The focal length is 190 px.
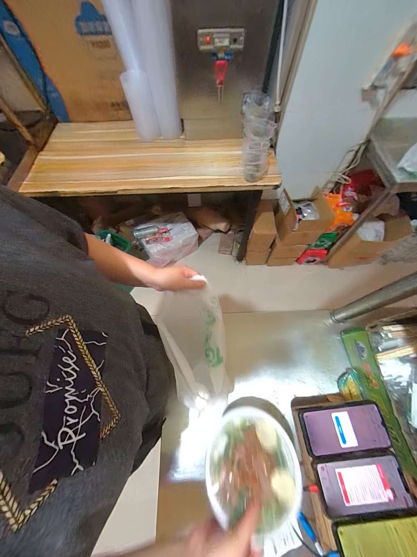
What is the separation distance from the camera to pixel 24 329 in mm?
171

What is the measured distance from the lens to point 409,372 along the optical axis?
1.357 feet

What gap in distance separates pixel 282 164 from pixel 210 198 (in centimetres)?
55.2

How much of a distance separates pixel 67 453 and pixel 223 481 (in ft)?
0.959

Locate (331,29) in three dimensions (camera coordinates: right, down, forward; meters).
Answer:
(0.442, -0.891, 0.695)

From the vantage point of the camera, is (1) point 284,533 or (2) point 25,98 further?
(2) point 25,98

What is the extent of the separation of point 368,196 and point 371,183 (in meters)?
0.099

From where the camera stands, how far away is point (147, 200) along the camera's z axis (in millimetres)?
1493

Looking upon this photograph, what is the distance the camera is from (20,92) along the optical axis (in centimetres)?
91.3

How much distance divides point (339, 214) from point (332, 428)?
3.626 ft

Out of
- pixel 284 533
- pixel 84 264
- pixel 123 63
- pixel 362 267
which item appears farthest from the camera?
pixel 362 267

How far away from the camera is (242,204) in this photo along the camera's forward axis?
1394mm

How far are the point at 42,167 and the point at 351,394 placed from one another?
144.9 cm

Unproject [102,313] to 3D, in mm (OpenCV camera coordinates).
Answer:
(-134, 45, 243)

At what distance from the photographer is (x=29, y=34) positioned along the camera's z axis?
80.6 centimetres

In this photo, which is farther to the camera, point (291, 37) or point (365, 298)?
point (291, 37)

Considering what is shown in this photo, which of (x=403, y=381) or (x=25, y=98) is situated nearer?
(x=403, y=381)

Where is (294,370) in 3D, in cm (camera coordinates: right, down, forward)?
(23.6, 25.2, 52.6)

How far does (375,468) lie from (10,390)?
56.6 cm

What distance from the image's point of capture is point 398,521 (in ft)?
1.054

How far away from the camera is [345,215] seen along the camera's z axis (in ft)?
3.726

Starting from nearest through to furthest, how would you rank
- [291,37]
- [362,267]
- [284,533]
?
[284,533] < [291,37] < [362,267]

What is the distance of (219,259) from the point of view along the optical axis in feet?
5.179
